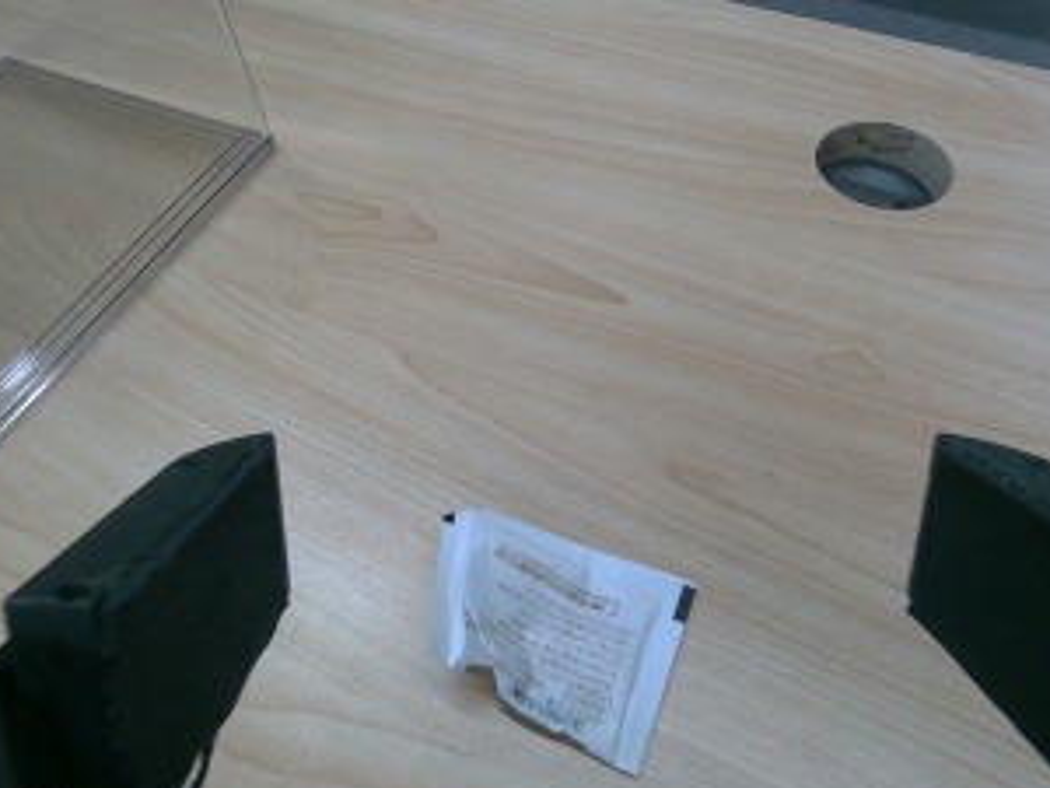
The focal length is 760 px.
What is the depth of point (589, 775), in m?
0.177
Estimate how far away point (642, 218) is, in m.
0.274
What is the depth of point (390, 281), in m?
0.262
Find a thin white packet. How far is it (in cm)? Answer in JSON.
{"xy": [558, 614], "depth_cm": 19.3}
